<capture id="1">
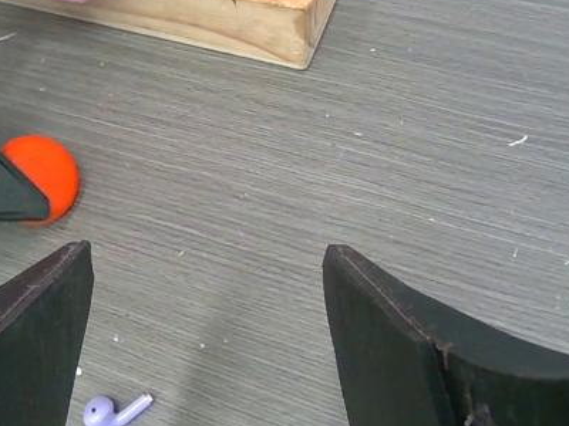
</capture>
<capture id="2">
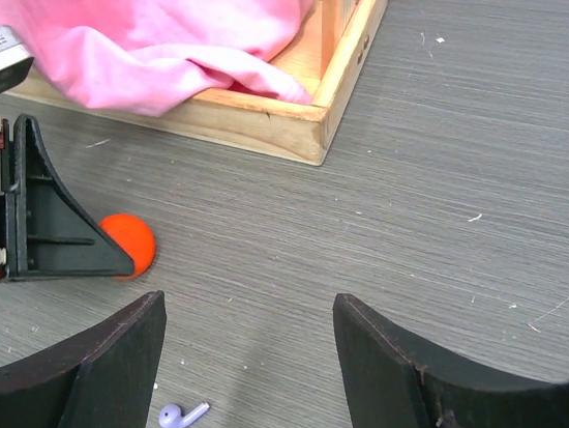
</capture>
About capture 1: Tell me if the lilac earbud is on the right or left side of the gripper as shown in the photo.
left

